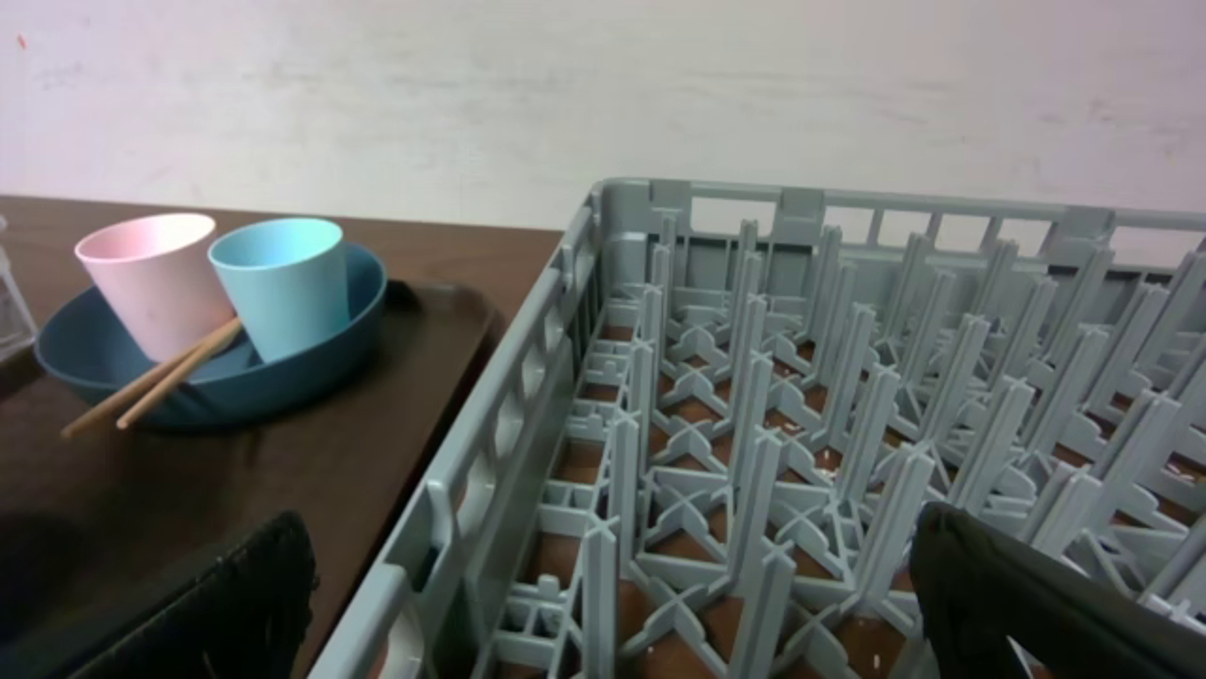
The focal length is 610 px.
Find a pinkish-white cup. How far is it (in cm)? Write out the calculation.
Pixel: (144, 257)
Opposite edges: (114, 308), (212, 241)
Span in pixels = √((212 - 114)² + (308 - 241)²) = 119 px
Real span ≈ 7.2 cm
Distance = focal length · real span / span in pixels = 610 · 7.2 / 119 = 36.9 cm
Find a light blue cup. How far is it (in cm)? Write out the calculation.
Pixel: (304, 263)
Opposite edges: (236, 307), (343, 253)
Span in pixels = √((343 - 236)² + (307 - 253)²) = 120 px
Real span ≈ 7.0 cm
Distance = focal length · real span / span in pixels = 610 · 7.0 / 120 = 35.6 cm
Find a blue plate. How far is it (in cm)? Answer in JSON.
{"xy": [240, 389], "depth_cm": 33.4}
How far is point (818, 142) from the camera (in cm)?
54.5
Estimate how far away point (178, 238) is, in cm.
40.1
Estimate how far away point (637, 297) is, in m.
0.478
